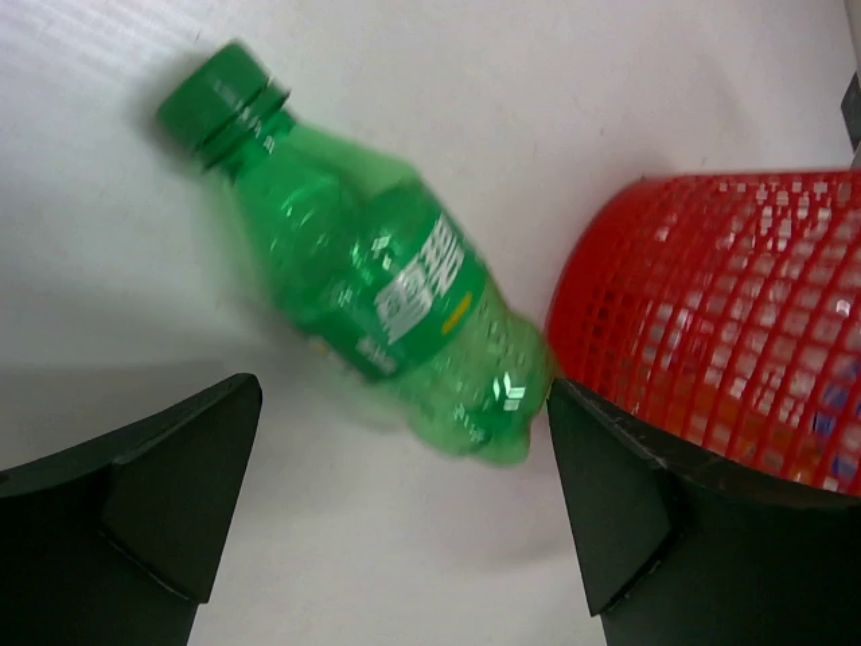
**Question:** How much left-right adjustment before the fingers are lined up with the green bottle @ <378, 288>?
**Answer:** left: 6 millimeters

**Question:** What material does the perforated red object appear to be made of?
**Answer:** Plastic

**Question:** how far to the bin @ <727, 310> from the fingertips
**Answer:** 158 millimeters

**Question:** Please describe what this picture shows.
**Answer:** A green bottle lies on a pale surface between two dark gripper fingers, with a red mesh basket to its right.

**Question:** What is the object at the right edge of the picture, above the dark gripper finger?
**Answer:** It is a red basket with a grid of holes.

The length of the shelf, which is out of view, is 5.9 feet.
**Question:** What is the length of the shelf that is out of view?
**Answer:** The shelf is 5.9 feet long.

